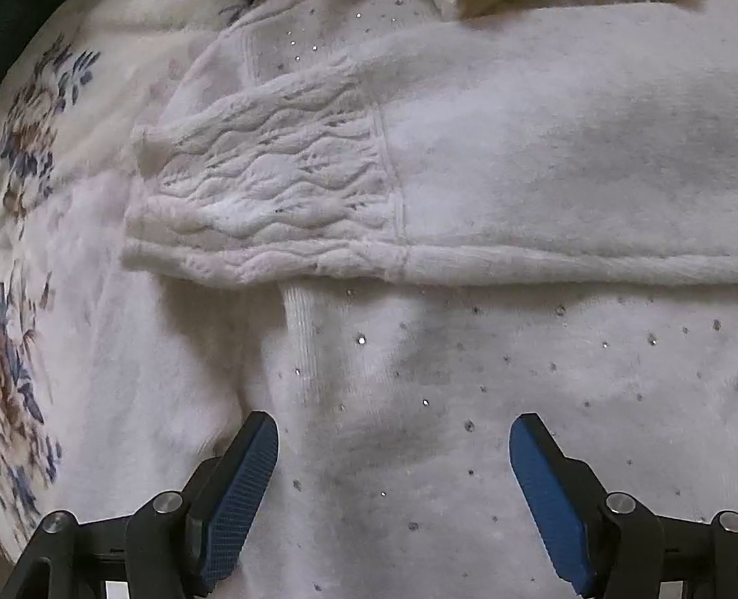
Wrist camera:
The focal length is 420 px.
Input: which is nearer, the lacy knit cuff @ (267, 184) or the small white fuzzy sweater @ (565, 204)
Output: the small white fuzzy sweater
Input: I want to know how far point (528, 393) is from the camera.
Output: 14.6 centimetres
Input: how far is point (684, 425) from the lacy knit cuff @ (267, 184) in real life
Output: 20.1 centimetres
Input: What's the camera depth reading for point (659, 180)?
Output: 12.6 centimetres
